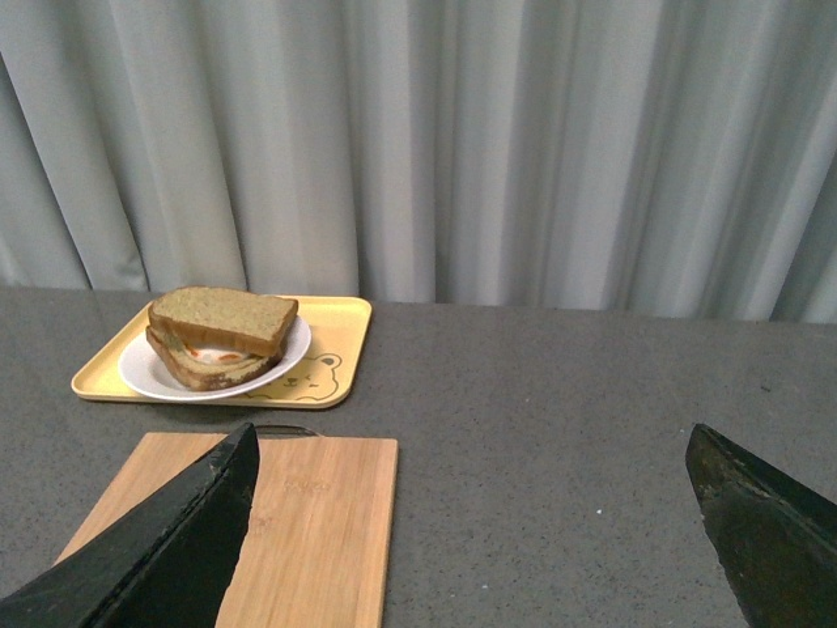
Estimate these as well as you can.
planar gripper move to the cutting board at <311, 563>	84 mm to the left and 263 mm down.
the cutting board at <311, 563> distance along gripper axis	156 mm.
